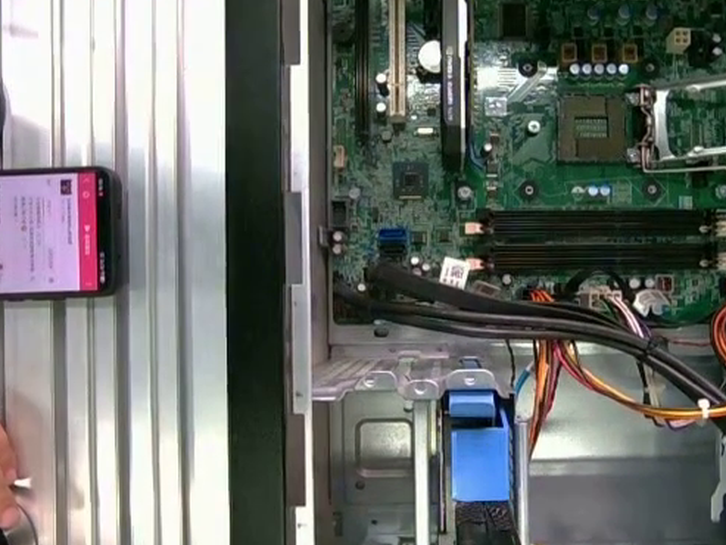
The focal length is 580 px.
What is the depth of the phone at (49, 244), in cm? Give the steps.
Real size ≈ 8.0 cm
Opposite edges: (47, 167), (52, 298)
Size in the image = √((52 − 47)² + (298 − 167)²) = 131 px
Depth = focal length × real size ÷ size in the image = 580 × 8.0 ÷ 131 = 35.4 cm
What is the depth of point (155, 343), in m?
0.37
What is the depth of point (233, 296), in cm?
19.3
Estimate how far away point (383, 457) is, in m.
0.36
